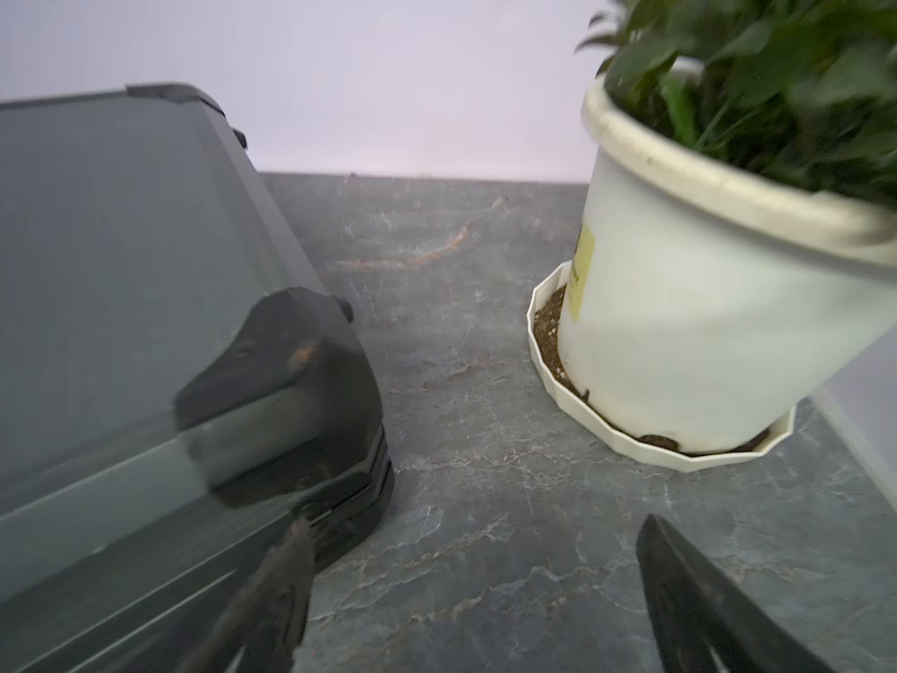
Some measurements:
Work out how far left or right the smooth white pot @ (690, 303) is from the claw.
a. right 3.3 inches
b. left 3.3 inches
a.
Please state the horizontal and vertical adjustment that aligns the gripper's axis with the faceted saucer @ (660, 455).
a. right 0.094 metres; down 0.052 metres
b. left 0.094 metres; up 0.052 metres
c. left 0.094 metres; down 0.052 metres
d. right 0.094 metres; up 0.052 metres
a.
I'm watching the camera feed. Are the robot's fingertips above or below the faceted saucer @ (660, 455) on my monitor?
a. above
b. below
b.
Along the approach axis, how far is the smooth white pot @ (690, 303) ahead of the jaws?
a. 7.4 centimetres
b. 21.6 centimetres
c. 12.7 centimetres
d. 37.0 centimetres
a.
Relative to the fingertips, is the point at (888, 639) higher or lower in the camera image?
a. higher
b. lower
b.
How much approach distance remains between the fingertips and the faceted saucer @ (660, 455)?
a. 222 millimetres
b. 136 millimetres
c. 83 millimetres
c.
